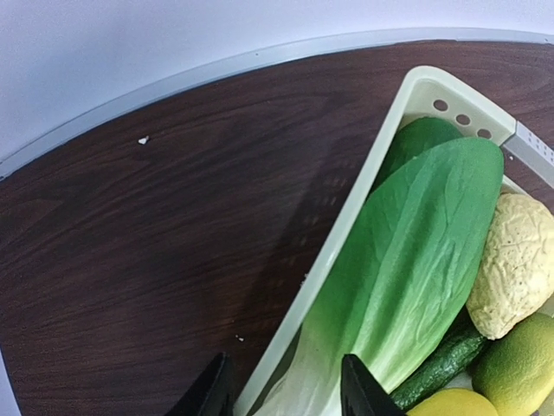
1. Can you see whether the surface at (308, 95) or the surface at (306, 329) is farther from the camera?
The surface at (308, 95), it's more distant.
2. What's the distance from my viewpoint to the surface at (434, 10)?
21.7 cm from the camera.
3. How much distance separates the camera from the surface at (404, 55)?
I'd estimate 22.2 cm.
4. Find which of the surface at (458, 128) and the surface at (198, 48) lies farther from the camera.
It would be the surface at (198, 48).
